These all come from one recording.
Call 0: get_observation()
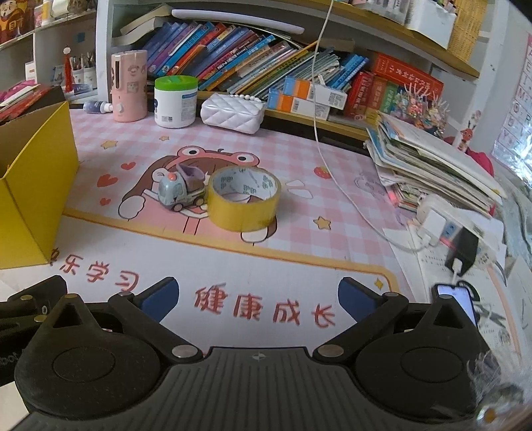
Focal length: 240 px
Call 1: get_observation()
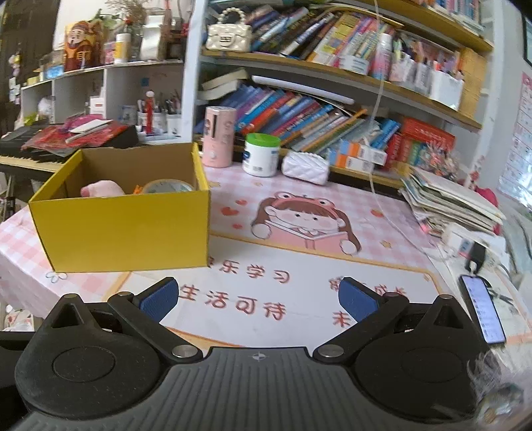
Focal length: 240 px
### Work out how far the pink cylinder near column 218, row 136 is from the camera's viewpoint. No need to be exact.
0.64 m

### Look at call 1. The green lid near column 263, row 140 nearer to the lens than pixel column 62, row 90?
yes

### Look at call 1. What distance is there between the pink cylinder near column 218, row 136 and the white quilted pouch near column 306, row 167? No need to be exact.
0.25 m

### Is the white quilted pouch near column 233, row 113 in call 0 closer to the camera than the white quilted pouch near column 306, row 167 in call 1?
yes

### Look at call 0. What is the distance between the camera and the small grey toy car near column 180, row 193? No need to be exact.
0.29 m

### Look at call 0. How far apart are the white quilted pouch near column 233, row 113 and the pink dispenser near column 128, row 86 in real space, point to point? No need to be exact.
0.25 m

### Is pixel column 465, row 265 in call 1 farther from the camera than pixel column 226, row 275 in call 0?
yes

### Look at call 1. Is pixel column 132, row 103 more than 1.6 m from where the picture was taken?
no

